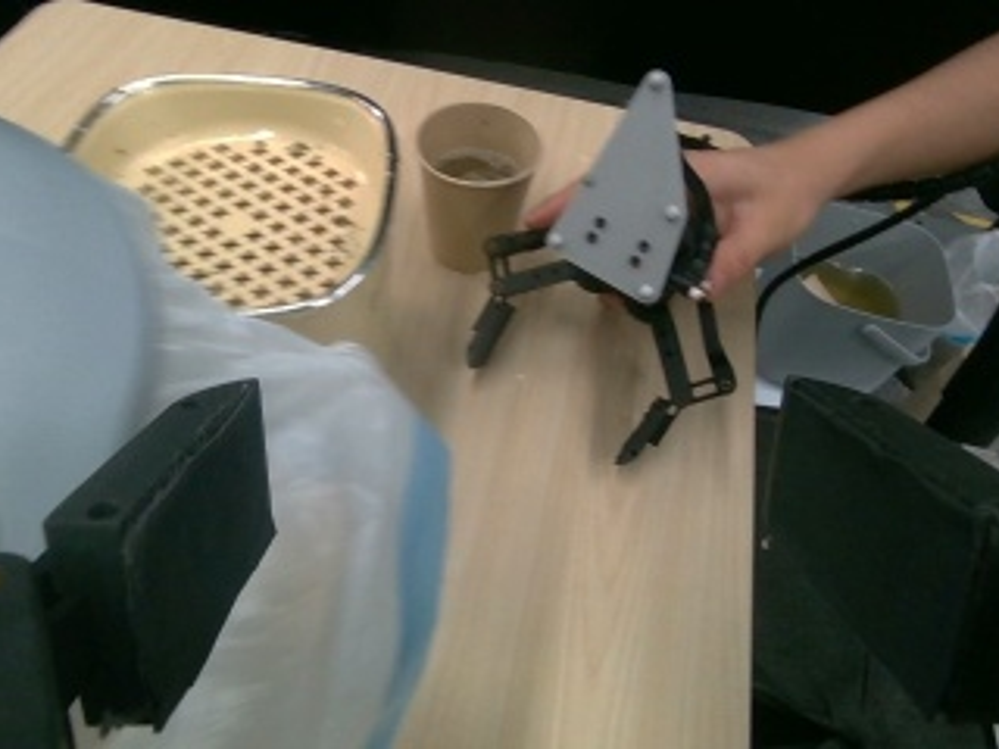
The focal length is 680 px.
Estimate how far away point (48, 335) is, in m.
0.10
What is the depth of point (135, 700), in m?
0.07
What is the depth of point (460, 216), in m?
0.39
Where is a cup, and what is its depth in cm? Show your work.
Location: (479, 141)
Endpoints: (479, 104), (479, 269)
Apparent span = 269 - 104 = 165 px
Actual span ≈ 9.8 cm
Distance from the camera = focal length · actual span / apparent span = 680 · 9.8 / 165 = 40.4 cm
